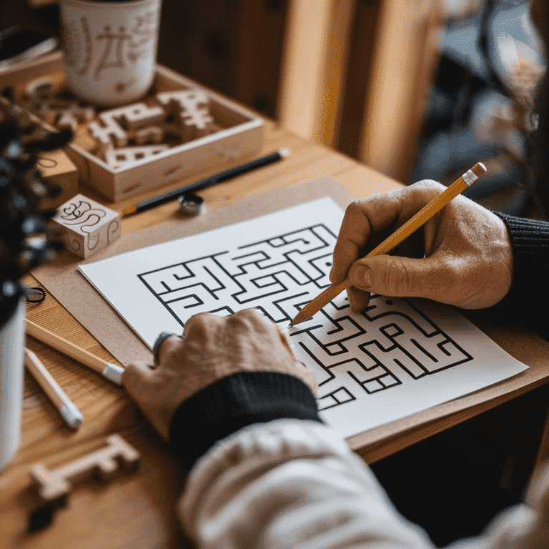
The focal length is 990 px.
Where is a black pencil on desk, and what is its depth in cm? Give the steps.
Location: (205, 181)
Edge pixels: (122, 211), (288, 151)
Size in pixels = sqrt((288 - 122)^2 + (211 - 151)^2) = 177 px
True size ≈ 14.6 cm
Distance = focal length * true size / size in pixels = 990 * 14.6 / 177 = 81.7 cm
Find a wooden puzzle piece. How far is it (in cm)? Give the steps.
Location: (73, 475)
Edge pixels: (31, 505), (130, 444)
Size in pixels = sqrt((130 - 31)^2 + (505 - 444)^2) = 116 px
True size ≈ 6.4 cm
Distance = focal length * true size / size in pixels = 990 * 6.4 / 116 = 54.6 cm
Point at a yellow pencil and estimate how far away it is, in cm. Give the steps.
Location: (396, 238)
Edge pixels: (292, 325), (483, 165)
Size in pixels = sqrt((483 - 292)^2 + (325 - 165)^2) = 249 px
True size ≈ 17.0 cm
Distance = focal length * true size / size in pixels = 990 * 17.0 / 249 = 67.6 cm
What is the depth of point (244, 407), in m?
0.558
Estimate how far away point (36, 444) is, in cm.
57.2
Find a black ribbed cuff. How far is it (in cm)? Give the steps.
Location: (236, 409)
Edge pixels: (169, 433), (307, 386)
Size in pixels = sqrt((307 - 169)^2 + (433 - 386)^2) = 146 px
True size ≈ 8.3 cm
Distance = focal length * true size / size in pixels = 990 * 8.3 / 146 = 56.3 cm
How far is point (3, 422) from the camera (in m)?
0.544
